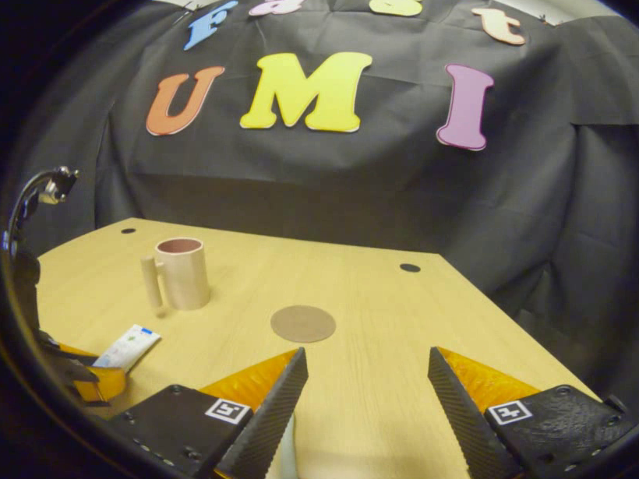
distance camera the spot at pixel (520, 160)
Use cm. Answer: It's 50.8 centimetres away.
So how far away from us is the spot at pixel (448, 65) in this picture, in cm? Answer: That's 46.1 centimetres.
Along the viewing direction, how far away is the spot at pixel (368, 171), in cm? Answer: Estimated at 64.1 centimetres.
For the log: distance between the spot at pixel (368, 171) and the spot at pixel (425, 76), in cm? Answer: Just about 37.7 centimetres.
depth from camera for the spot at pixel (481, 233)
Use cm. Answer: Maybe 60.7 centimetres.
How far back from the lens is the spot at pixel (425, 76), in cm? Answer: The depth is 52.3 centimetres.
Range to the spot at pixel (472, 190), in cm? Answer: Looks like 58.4 centimetres.
